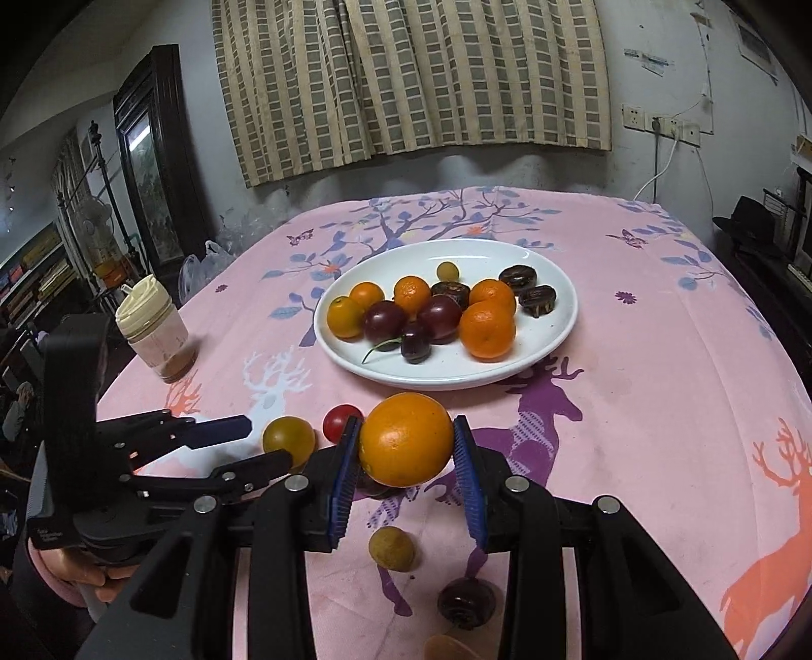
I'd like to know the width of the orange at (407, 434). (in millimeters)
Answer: About 34 millimeters.
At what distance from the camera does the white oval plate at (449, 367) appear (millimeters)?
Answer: About 252 millimeters.
